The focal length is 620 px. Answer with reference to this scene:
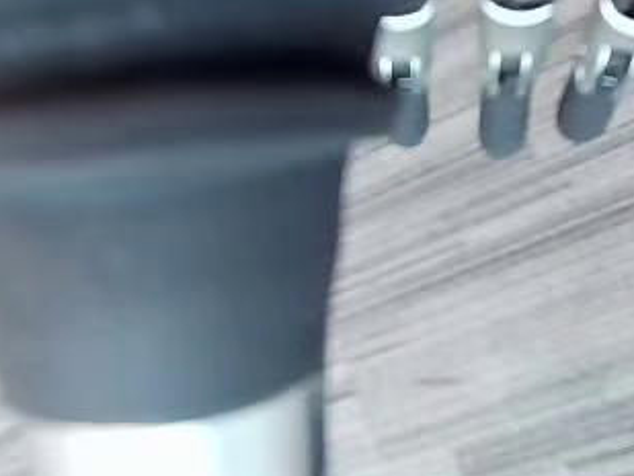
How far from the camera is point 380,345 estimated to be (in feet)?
1.956

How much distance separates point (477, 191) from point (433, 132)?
0.078 meters

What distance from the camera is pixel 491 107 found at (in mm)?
168

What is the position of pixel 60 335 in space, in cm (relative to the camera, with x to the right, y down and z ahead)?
(-2.4, 0.9, 6.1)

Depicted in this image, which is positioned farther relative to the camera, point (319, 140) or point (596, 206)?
point (596, 206)

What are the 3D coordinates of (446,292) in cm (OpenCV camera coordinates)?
(12.3, 5.2, 57.5)

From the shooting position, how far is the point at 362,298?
61.5cm

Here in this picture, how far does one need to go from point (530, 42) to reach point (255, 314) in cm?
10.0

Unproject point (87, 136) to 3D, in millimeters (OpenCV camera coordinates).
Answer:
(-17, -7, 50)

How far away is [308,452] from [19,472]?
2.708ft

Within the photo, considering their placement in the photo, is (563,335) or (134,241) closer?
(134,241)

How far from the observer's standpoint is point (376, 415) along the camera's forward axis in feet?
1.915

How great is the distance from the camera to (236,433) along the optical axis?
66 mm

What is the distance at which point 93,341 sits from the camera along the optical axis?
6.1 centimetres

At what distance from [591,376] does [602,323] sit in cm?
4.7

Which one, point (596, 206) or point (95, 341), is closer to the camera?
point (95, 341)

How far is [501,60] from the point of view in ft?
0.461

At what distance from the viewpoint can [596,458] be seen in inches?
19.06

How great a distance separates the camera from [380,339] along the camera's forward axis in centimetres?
59.8

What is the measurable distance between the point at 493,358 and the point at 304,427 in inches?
19.86
